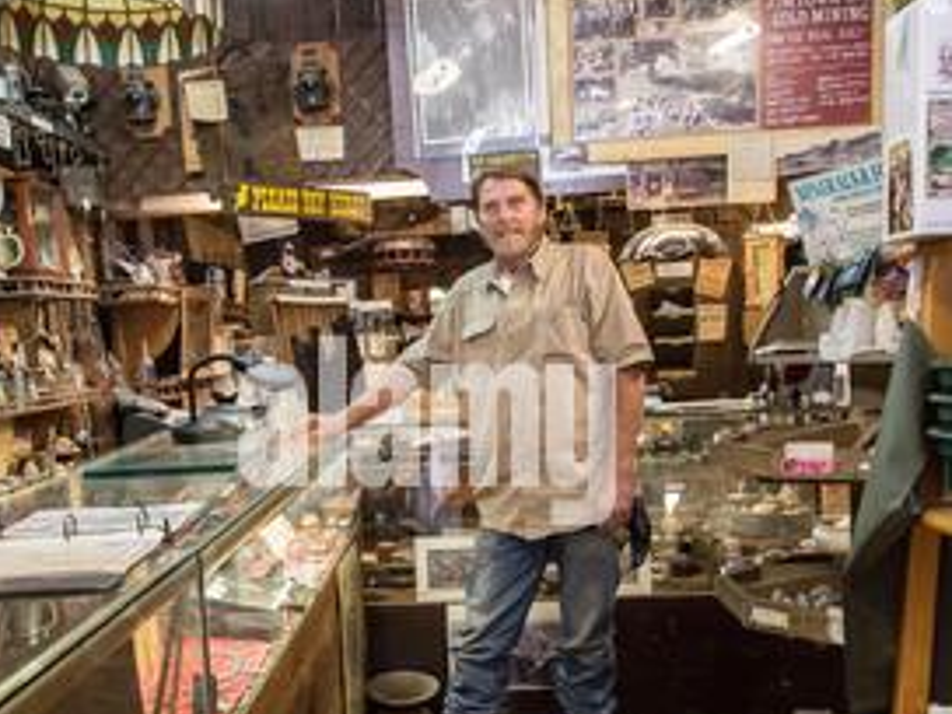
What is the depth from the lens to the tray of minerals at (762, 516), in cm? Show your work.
Edge pixels: (720, 514), (815, 514)
Actual size across the line of sight ≈ 29.8 cm
Apparent size = 815 - 720 = 95 px
Focal length ≈ 950 px
Depth = focal length * actual size / apparent size = 950 * 29.8 / 95 = 298.0 cm
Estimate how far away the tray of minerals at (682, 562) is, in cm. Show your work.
Edge pixels: (650, 563), (714, 563)
Actual size across the line of sight ≈ 23.6 cm
Apparent size = 714 - 650 = 64 px
Depth = focal length * actual size / apparent size = 950 * 23.6 / 64 = 350.3 cm
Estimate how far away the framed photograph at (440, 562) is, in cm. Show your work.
Edge pixels: (448, 531), (448, 603)
Actual size across the line of sight ≈ 27.1 cm
Apparent size = 603 - 531 = 72 px
Depth = focal length * actual size / apparent size = 950 * 27.1 / 72 = 357.6 cm
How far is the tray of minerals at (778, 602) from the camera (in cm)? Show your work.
Edge pixels: (714, 591), (841, 591)
Actual size across the line of sight ≈ 32.8 cm
Apparent size = 841 - 714 = 127 px
Depth = focal length * actual size / apparent size = 950 * 32.8 / 127 = 245.4 cm
